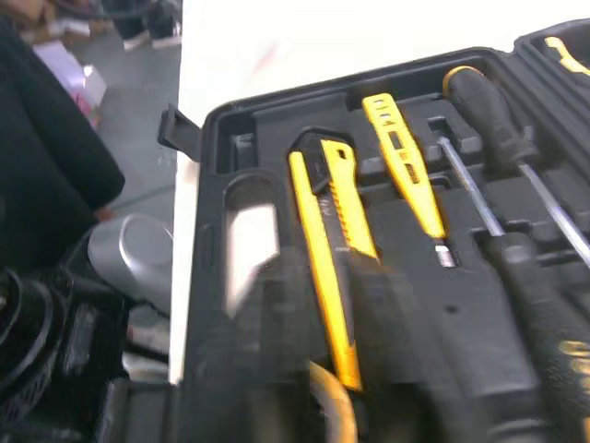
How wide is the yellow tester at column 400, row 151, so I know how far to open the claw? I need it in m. Approx. 0.017 metres
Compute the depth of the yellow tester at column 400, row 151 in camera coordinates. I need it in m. Approx. 0.195 metres
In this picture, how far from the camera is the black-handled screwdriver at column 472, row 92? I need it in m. Approx. 0.204 metres
